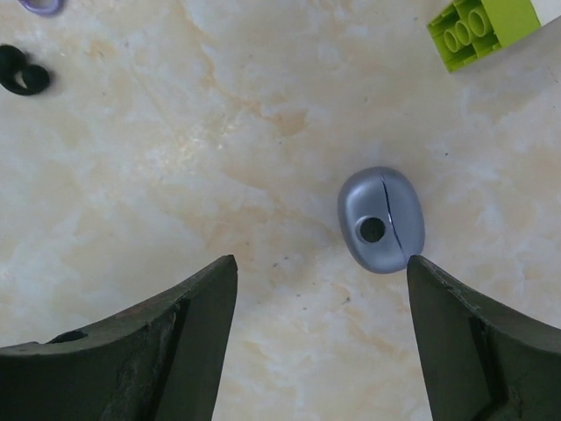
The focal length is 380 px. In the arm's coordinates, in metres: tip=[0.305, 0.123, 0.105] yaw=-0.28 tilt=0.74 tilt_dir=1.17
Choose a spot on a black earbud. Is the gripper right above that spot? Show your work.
Black earbud: at (5, 60)
Going straight down, the gripper lands at: (309, 225)
Gap right in the image ≈ -0.161 m
Gap up in the image ≈ 0.092 m
Image right, in the arm's axes = (cos(yaw), sin(yaw)) = (cos(-0.28), sin(-0.28)) = (0.961, -0.276)
Image up, in the arm's axes = (-sin(yaw), cos(yaw)) = (0.276, 0.961)
Move = gap right * image right + gap up * image up = -0.161 * (0.961, -0.276) + 0.092 * (0.276, 0.961) = (-0.129, 0.133) m
Goal = tip + move = (0.305, 0.123) + (-0.129, 0.133) = (0.176, 0.256) m
Length of the move = sqrt((-0.129)^2 + 0.133^2) = 0.185 m
Lined up (within 0.02 m)? 0.185 >= 0.02, so no
